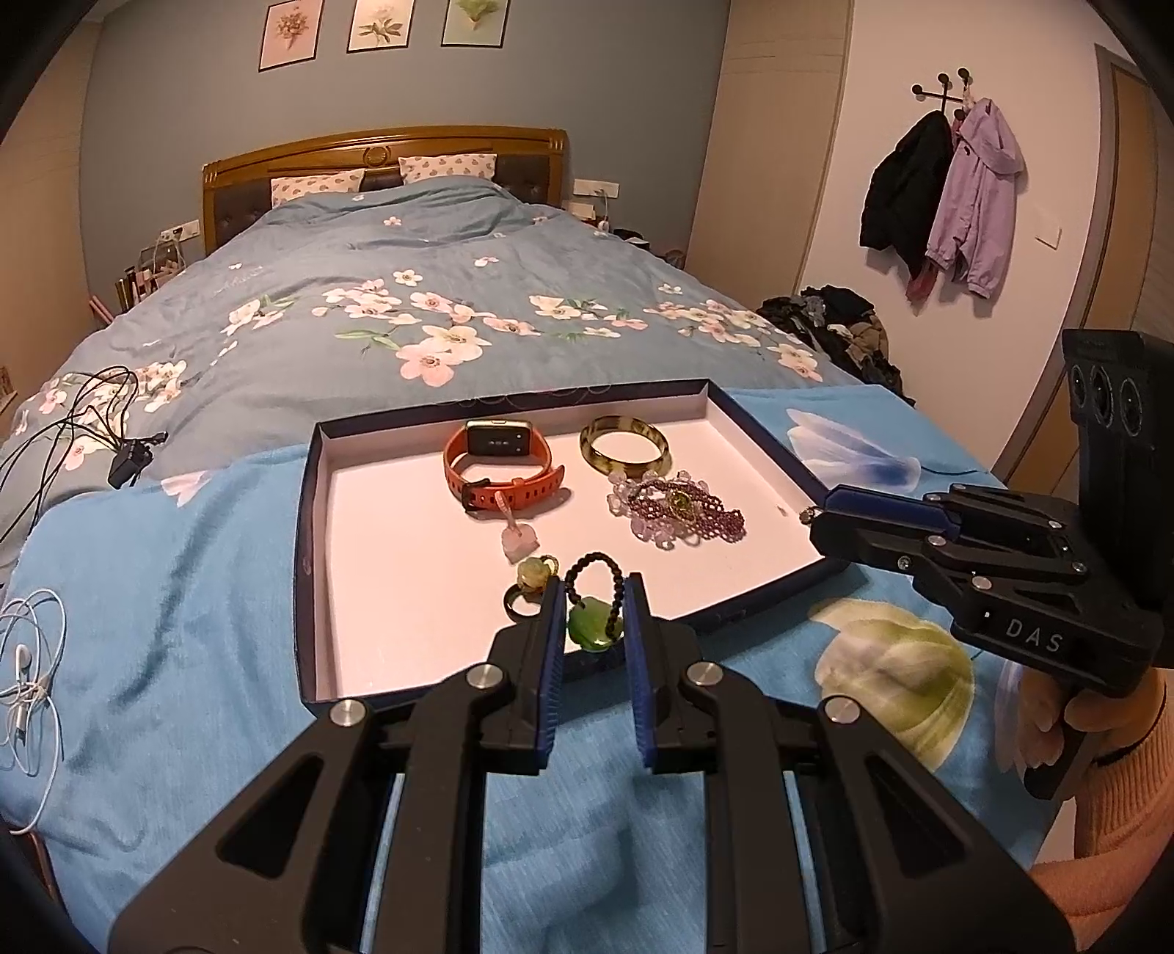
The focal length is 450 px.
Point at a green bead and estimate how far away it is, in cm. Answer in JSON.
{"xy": [588, 617], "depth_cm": 12.4}
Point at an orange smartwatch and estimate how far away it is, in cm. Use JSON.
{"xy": [483, 439], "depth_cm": 28.2}
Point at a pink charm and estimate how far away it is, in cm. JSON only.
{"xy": [519, 541], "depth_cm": 23.1}
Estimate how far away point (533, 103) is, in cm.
164.5
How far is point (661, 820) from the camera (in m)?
0.14
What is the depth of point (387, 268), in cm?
79.4
